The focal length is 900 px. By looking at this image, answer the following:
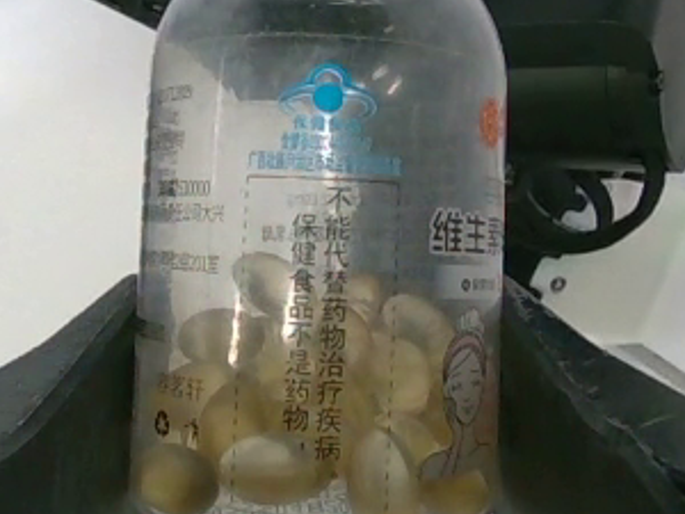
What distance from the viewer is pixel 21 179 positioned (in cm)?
49.5

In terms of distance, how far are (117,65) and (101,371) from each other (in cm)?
44.2

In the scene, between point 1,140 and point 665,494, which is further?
point 1,140

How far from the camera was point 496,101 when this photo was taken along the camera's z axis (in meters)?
0.12

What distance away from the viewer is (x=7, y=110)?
1.682 feet

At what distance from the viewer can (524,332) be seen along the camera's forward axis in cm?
11.7

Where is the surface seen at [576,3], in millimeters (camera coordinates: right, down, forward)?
(54, -58, 203)

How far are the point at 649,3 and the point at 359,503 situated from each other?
5.62 inches

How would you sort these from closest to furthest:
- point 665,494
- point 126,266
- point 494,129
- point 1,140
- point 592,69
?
point 665,494, point 494,129, point 592,69, point 126,266, point 1,140

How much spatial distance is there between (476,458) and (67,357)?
2.02 inches

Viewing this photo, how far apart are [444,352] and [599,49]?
120mm

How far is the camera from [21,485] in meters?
0.08

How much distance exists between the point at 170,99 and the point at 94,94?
0.42 m

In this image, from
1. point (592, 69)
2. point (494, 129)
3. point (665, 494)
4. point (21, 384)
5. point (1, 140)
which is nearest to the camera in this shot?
point (665, 494)

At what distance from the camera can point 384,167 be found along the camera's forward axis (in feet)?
0.35

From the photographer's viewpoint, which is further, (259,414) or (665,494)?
(259,414)

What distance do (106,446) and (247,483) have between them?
1.8 cm

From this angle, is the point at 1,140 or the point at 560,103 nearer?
the point at 560,103

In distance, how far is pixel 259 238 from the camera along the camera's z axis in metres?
0.11

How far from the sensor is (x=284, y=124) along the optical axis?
10.6 centimetres

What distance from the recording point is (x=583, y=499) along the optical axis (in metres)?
0.09

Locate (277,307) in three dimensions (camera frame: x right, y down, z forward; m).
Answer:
(-0.008, 0.006, 0.105)

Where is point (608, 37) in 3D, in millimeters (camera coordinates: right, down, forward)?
(60, -50, 200)
